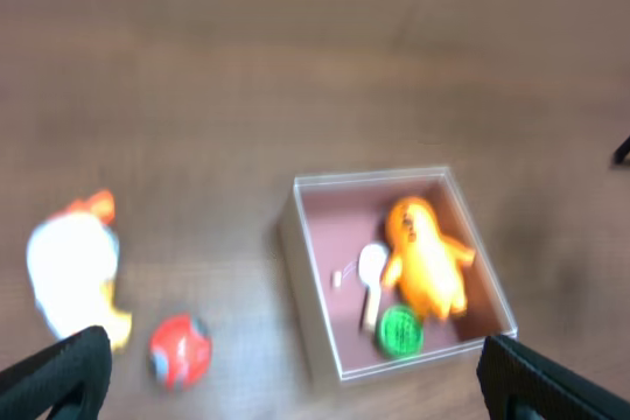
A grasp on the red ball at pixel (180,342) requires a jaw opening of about 0.051 m.
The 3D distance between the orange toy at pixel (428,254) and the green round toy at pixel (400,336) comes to 0.095 m.
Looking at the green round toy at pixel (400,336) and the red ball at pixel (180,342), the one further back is the green round toy.
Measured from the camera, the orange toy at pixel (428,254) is 0.422 m away.
